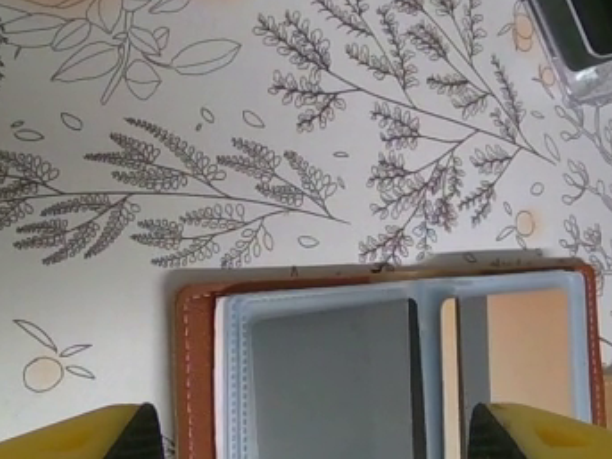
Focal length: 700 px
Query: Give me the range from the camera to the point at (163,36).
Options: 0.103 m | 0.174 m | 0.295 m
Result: 0.174 m
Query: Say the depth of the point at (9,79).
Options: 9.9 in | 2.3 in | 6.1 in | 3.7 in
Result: 6.1 in
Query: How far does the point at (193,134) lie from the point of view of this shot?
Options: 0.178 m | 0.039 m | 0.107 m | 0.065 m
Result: 0.178 m
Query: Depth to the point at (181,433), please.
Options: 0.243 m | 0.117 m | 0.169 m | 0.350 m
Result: 0.169 m
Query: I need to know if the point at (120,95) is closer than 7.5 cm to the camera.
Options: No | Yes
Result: No
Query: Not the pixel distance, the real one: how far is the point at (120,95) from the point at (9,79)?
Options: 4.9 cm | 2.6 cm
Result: 2.6 cm
